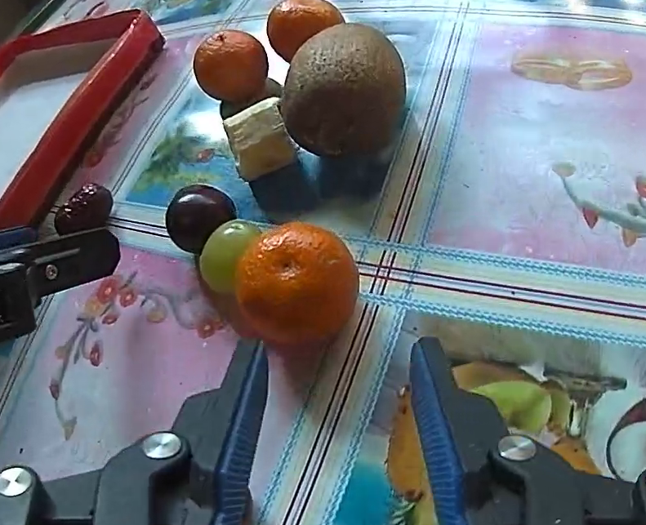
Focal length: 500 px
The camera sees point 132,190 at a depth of 22.8 cm.
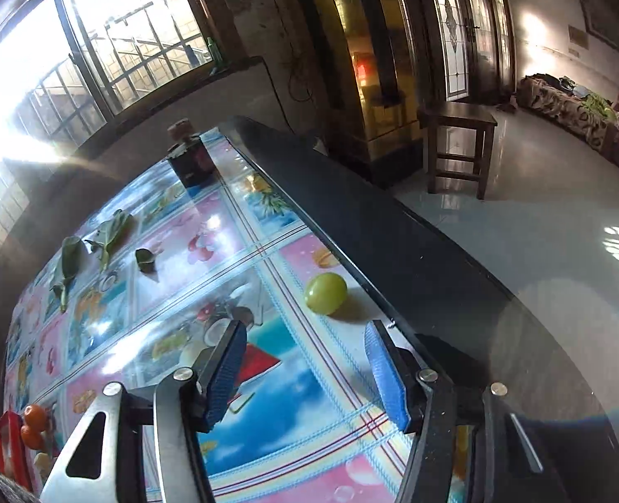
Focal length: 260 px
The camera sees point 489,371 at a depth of 9.4 cm.
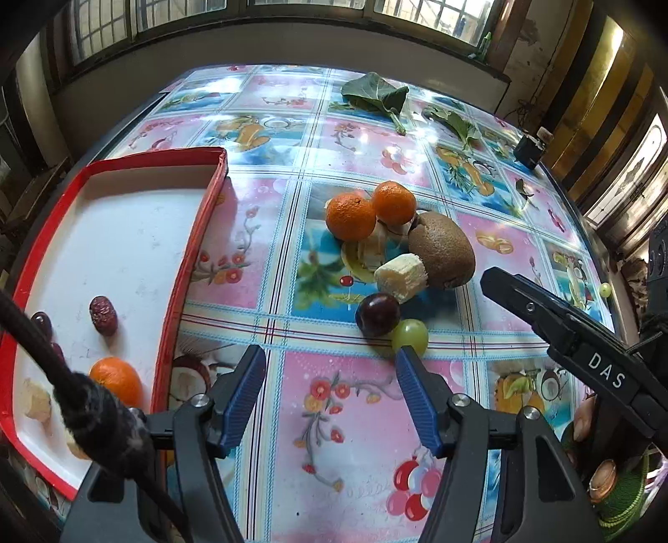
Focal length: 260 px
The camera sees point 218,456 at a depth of 6.0 cm.
